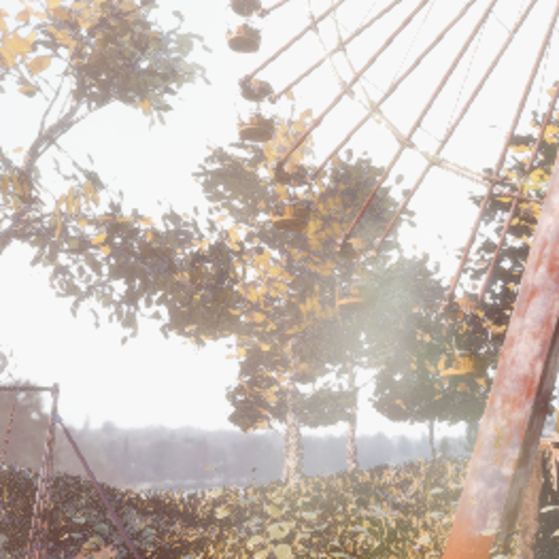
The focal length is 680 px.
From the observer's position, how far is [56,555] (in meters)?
30.5

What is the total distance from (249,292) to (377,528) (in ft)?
83.6

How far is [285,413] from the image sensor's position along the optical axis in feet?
187

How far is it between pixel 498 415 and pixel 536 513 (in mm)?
3656

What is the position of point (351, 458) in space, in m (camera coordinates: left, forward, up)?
(-7.18, 63.35, -16.48)

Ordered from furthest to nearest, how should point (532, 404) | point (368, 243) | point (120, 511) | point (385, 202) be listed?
point (385, 202)
point (120, 511)
point (368, 243)
point (532, 404)

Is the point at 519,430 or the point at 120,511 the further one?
the point at 120,511

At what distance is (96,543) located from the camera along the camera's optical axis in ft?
95.2

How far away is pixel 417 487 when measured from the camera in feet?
142

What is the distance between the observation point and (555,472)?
2078cm

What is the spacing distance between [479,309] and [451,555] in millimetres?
8744

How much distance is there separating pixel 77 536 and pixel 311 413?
3261cm

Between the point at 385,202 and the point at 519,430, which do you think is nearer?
the point at 519,430

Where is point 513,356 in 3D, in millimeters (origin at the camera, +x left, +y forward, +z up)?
(-6160, 16974, -2009)

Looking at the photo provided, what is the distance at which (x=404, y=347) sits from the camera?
57.3 metres

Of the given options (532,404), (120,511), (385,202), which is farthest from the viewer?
(385,202)

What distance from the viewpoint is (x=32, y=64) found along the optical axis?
130 feet

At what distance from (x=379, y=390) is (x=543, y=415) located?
1563 inches

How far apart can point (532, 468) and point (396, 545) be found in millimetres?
7471

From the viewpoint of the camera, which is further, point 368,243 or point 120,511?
point 120,511

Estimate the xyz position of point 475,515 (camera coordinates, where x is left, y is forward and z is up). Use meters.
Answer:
(-4.95, 16.49, -5.88)

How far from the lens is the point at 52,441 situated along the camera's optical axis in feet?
72.4

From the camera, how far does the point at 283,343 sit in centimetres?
6425
